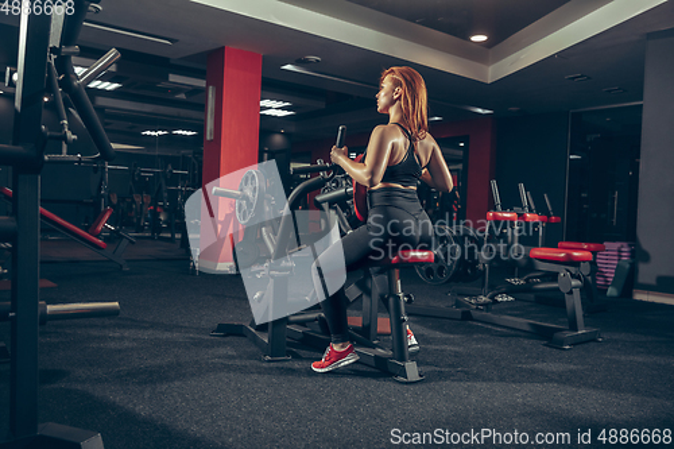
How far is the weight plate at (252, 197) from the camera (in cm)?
239.8
